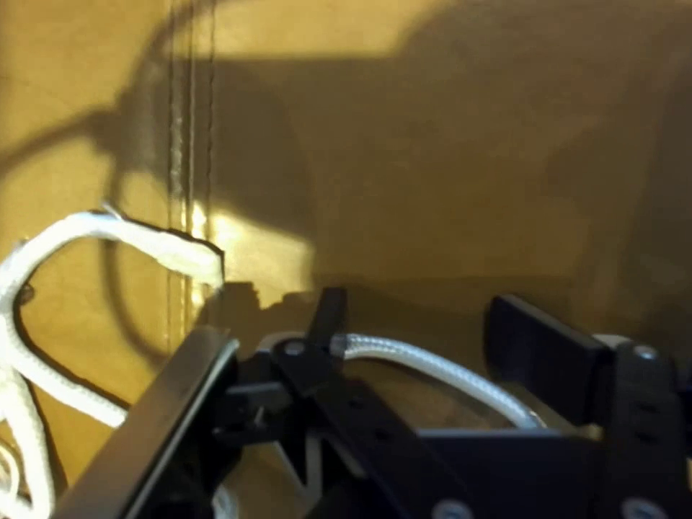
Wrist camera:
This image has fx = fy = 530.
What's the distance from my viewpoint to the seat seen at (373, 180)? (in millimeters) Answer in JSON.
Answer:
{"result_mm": 159}
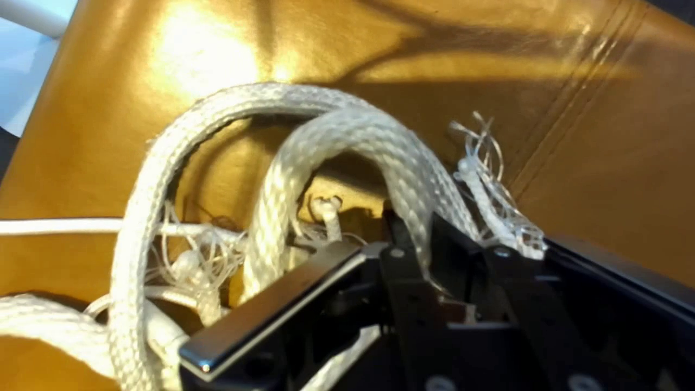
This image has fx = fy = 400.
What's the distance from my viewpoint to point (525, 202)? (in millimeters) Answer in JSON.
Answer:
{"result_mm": 179}
